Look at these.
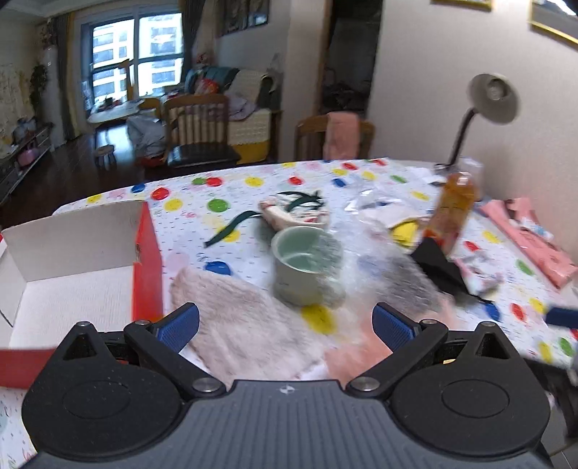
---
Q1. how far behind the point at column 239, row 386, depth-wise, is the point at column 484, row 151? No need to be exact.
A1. 68cm

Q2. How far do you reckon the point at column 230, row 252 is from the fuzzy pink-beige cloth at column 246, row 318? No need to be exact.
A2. 13cm

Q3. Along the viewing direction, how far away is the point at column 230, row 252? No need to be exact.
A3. 42cm

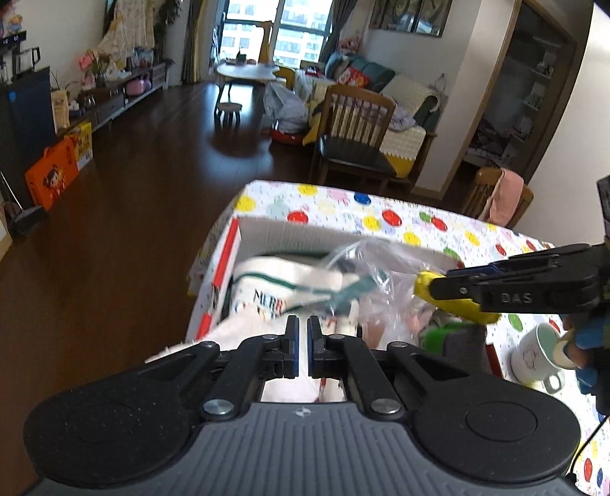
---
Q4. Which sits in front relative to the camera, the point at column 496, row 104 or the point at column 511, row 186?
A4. the point at column 511, row 186

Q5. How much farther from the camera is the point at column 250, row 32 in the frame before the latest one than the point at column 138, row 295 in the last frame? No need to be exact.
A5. 114cm

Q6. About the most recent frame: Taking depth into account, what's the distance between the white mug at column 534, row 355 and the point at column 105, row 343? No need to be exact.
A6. 125cm

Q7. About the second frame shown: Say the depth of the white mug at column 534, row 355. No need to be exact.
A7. 29cm

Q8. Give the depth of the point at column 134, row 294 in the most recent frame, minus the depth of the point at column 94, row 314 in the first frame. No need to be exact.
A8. 76cm

